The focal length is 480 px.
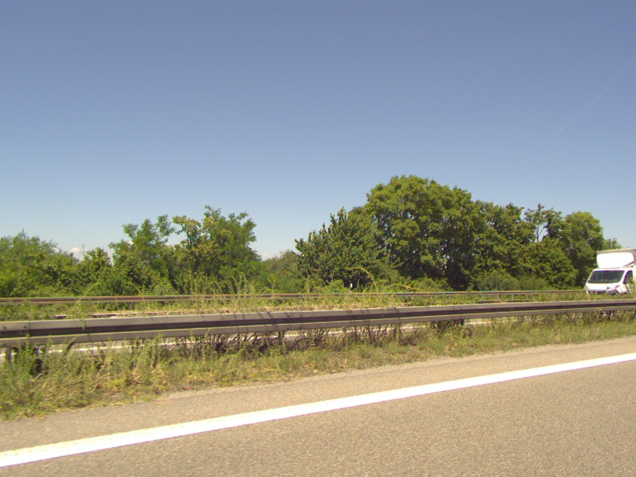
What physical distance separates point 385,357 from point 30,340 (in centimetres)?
516

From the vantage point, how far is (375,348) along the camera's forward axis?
821cm

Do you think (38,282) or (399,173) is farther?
(399,173)

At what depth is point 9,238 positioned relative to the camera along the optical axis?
31645mm

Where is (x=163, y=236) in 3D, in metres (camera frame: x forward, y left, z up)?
(35.84, 11.65, 0.13)

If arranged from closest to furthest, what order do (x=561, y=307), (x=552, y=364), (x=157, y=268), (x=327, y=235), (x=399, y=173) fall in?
(x=552, y=364) → (x=561, y=307) → (x=157, y=268) → (x=327, y=235) → (x=399, y=173)

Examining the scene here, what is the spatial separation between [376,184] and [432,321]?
3438 centimetres

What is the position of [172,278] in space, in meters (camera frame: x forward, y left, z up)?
(35.49, 10.92, -2.91)

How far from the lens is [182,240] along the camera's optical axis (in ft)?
114

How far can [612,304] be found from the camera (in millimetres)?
14094

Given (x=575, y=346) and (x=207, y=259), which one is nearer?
(x=575, y=346)

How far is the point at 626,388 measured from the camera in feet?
20.7

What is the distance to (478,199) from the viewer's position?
2057 inches

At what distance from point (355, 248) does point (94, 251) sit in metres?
18.6

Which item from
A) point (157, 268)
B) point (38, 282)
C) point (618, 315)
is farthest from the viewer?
point (157, 268)

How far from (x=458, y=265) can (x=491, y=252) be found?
7028mm

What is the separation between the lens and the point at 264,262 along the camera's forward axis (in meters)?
32.4

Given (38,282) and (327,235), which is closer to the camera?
(38,282)

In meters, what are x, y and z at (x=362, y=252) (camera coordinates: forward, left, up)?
(37.54, -3.32, -1.04)

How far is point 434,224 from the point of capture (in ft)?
141

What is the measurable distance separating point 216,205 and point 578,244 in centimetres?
4268

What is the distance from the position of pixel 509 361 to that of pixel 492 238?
147 ft

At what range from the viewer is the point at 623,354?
880 cm
